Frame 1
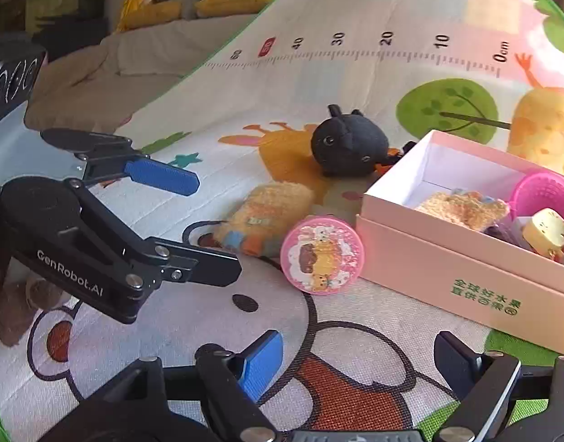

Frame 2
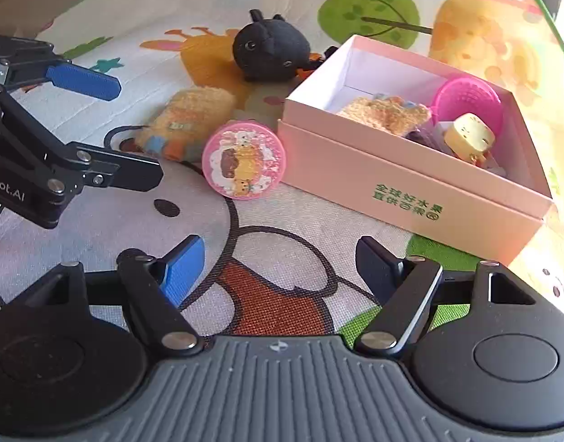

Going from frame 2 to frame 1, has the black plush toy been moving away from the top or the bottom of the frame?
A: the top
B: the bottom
A
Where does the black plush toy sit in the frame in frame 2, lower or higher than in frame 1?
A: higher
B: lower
A
